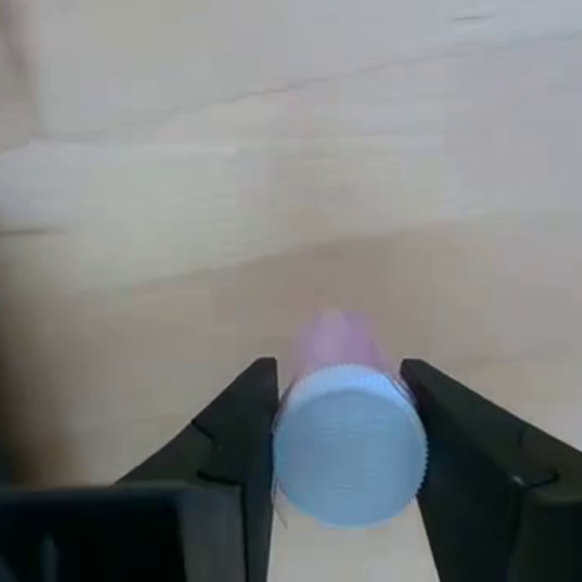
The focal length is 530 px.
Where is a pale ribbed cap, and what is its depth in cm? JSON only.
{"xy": [348, 466], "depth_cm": 8.2}
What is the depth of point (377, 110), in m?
0.153
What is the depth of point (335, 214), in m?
0.160
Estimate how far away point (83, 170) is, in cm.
15.7
